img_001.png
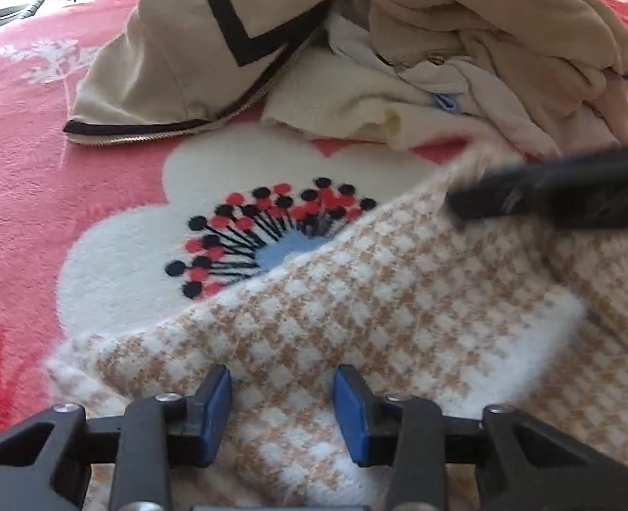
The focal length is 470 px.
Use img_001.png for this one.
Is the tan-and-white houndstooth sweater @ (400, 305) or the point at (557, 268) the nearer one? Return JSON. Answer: {"result": "tan-and-white houndstooth sweater @ (400, 305)"}
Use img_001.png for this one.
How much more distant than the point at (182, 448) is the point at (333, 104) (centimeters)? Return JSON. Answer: {"result_cm": 20.3}
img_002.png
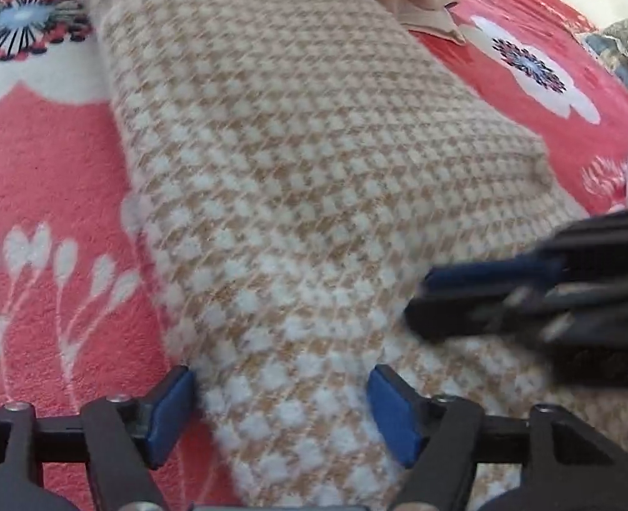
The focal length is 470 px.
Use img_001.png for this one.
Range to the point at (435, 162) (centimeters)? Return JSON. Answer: {"result_cm": 30.3}
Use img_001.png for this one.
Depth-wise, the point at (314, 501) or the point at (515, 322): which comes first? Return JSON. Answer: {"result": "point at (314, 501)"}
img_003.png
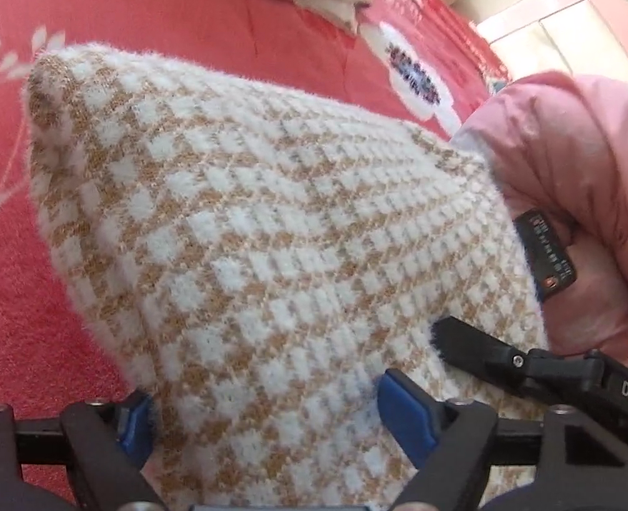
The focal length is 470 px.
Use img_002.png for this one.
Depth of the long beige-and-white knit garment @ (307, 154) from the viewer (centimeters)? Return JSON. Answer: {"result_cm": 19.5}
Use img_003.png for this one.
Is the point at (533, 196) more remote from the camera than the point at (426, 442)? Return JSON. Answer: {"result": true}
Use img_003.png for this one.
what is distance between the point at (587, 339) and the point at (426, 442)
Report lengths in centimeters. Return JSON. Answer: {"result_cm": 35.8}
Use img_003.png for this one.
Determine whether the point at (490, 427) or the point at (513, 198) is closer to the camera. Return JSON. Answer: {"result": "point at (490, 427)"}
